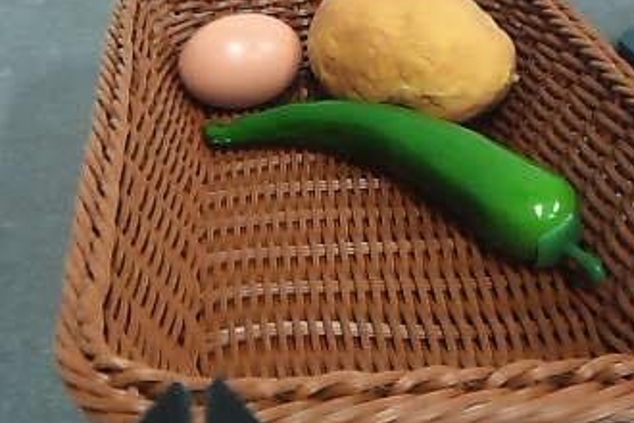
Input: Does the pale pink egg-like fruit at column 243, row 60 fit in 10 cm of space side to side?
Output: yes
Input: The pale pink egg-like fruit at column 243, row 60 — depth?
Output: The camera depth at the pale pink egg-like fruit at column 243, row 60 is 39.7 cm.
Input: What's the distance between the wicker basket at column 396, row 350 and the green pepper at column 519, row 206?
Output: As the crow flies, the wicker basket at column 396, row 350 to the green pepper at column 519, row 206 is 6.5 cm.
